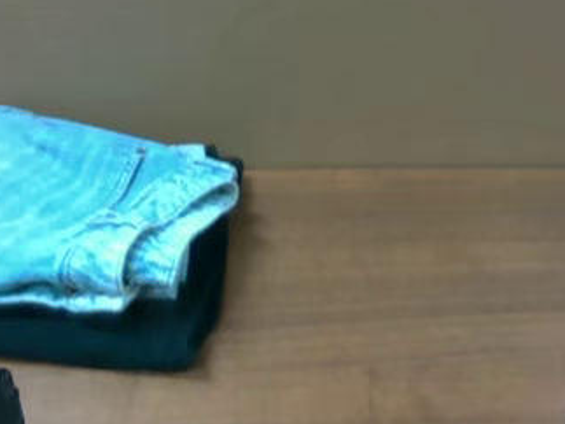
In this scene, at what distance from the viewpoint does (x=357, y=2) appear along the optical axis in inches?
20.60

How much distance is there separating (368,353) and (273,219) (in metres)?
0.183

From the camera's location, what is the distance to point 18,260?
1.328 feet

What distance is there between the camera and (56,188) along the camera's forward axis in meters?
0.495

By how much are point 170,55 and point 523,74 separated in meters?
0.360

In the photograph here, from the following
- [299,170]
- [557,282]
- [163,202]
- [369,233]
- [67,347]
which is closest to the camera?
[67,347]

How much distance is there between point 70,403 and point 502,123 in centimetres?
50.0

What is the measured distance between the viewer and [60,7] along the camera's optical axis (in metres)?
0.516

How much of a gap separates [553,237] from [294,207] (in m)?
0.256

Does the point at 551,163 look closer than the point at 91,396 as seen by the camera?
No

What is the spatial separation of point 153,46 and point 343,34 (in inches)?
7.22

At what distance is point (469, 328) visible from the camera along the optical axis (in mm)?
447

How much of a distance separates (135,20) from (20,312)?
0.277m

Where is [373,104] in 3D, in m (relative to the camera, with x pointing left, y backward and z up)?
(-0.096, -0.591, 0.113)

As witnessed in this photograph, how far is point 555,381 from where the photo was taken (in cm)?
40.6

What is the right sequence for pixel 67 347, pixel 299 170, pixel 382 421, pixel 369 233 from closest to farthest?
pixel 382 421 → pixel 67 347 → pixel 369 233 → pixel 299 170

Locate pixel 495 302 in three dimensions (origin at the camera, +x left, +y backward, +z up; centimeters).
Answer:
(-17.9, -47.2, -7.5)

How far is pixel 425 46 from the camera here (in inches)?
21.81

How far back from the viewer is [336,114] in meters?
0.597

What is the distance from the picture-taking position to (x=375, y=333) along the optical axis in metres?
0.443

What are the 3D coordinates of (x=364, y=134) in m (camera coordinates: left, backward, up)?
(-0.090, -0.614, 0.085)

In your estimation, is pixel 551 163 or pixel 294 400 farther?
pixel 551 163

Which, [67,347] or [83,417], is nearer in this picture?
[83,417]
